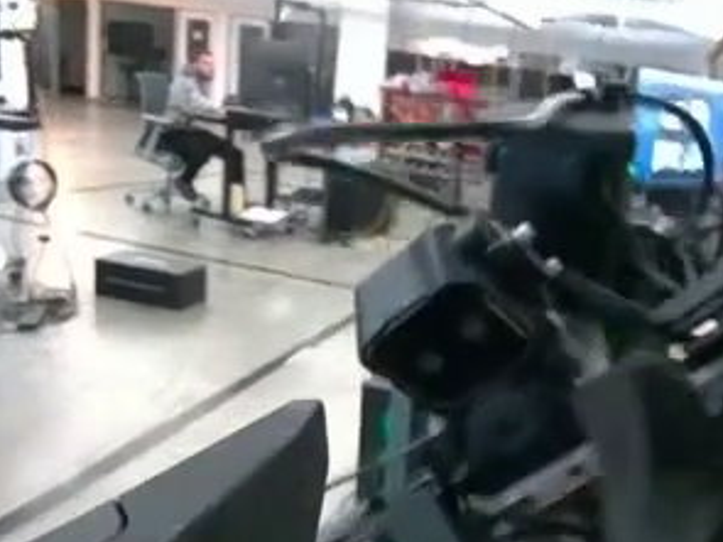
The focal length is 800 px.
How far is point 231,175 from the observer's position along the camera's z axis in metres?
5.680

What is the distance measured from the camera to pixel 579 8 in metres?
4.905

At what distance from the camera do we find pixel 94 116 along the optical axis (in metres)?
5.788

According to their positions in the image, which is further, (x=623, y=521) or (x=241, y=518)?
(x=623, y=521)

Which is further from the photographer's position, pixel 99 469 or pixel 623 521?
pixel 99 469

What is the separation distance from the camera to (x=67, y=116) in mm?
5792

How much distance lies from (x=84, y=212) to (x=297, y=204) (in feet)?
4.555

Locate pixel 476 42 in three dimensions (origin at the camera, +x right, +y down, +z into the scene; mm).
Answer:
(757, -1466, 5141)

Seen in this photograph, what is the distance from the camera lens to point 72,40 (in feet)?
18.840

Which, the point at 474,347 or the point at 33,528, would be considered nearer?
the point at 474,347

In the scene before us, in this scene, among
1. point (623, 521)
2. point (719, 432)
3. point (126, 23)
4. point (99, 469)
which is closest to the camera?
point (623, 521)

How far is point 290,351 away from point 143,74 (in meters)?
2.523

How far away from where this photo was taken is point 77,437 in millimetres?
3100

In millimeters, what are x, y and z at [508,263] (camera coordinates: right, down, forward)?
(48, -2, 252)

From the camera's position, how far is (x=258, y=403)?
3.501m

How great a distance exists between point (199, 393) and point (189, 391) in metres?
0.051

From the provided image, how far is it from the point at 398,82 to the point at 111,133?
78.41 inches

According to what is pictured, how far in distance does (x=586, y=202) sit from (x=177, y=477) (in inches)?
9.36

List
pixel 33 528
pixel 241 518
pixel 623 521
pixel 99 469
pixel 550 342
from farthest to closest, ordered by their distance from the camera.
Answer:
pixel 99 469, pixel 33 528, pixel 550 342, pixel 623 521, pixel 241 518

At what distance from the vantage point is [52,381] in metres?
3.593

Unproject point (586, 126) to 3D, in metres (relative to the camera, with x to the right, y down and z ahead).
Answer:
(0.085, -0.055, 0.292)

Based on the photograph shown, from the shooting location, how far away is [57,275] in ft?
15.377

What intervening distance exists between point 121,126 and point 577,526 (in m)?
5.851
